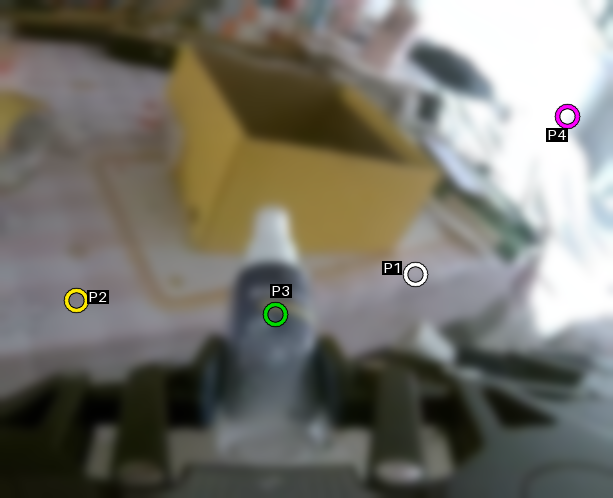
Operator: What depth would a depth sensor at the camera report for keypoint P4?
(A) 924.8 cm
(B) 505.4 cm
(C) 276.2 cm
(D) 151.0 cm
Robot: (C) 276.2 cm
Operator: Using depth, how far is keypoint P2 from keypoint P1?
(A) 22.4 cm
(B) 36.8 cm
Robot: (B) 36.8 cm
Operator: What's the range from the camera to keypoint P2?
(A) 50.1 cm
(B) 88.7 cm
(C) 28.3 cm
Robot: (C) 28.3 cm
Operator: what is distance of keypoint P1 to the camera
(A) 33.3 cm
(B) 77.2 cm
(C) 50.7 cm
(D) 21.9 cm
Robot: (C) 50.7 cm
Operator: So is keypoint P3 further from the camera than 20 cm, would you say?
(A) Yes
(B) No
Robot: (B) No
